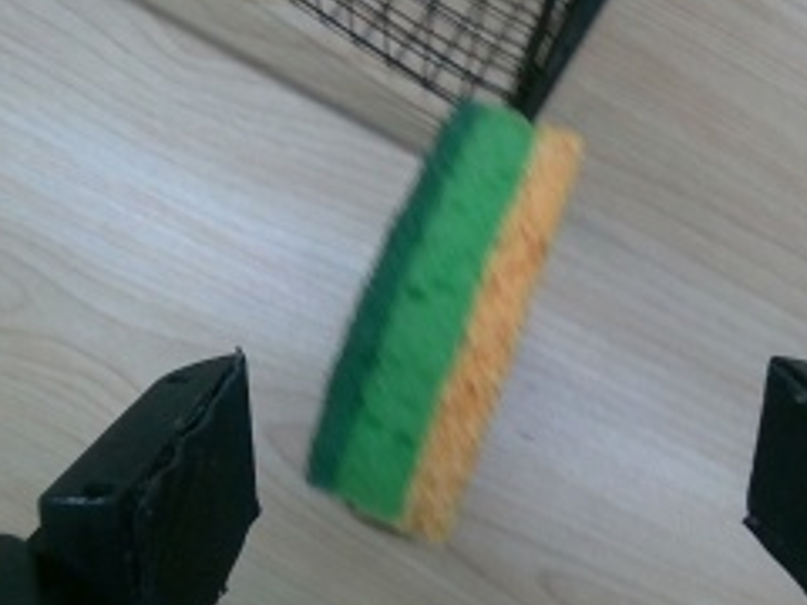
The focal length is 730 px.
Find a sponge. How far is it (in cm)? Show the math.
Position in the image: (428, 351)
Edges: (369, 289), (515, 341)
Apparent size = √((515 - 369)² + (341 - 289)²) = 155 px
Real size ≈ 2.6 cm
Depth = focal length · real size / apparent size = 730 · 2.6 / 155 = 12.2 cm
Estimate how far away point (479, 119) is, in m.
0.134
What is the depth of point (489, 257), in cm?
12.3
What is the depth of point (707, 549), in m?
0.215
